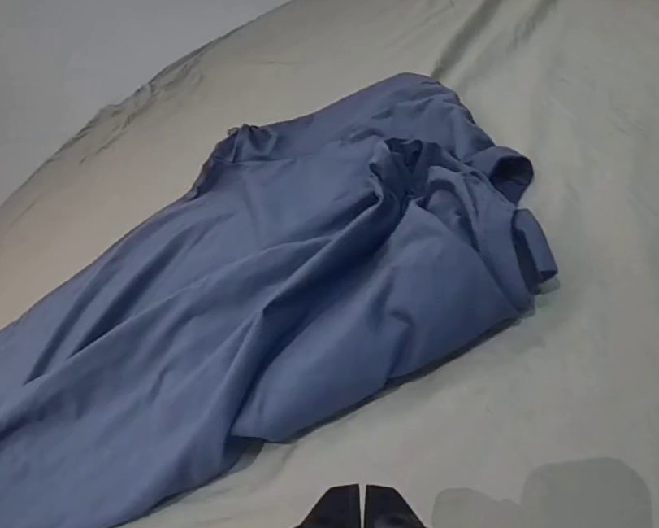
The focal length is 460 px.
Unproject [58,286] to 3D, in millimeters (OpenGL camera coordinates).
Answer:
(-349, -25, -532)

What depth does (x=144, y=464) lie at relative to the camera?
0.848 feet

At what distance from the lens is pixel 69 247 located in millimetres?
616

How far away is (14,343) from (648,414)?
638 mm

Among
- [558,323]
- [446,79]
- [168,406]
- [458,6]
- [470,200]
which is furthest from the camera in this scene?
[458,6]

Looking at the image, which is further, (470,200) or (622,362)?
(470,200)

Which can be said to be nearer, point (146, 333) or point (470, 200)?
point (470, 200)

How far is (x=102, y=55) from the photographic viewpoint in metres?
1.153

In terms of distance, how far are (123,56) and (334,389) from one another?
4.267ft

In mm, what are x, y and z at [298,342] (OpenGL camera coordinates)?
(-17, -42, -244)

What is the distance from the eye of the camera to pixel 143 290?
407mm

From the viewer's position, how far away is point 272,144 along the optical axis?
0.447 m

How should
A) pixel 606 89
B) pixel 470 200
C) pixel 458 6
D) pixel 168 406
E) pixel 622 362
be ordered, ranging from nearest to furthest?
pixel 622 362
pixel 470 200
pixel 168 406
pixel 606 89
pixel 458 6

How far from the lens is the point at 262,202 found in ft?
1.300

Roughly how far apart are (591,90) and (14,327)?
0.709 metres

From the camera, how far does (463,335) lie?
21.2 centimetres

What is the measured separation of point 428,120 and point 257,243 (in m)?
0.169

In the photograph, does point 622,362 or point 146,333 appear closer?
point 622,362

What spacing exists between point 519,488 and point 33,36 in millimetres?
1497

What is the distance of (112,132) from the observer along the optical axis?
3.290 feet

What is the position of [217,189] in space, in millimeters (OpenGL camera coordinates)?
(-114, 75, -459)

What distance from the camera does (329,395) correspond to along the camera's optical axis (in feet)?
0.733

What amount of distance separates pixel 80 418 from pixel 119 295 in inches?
4.77
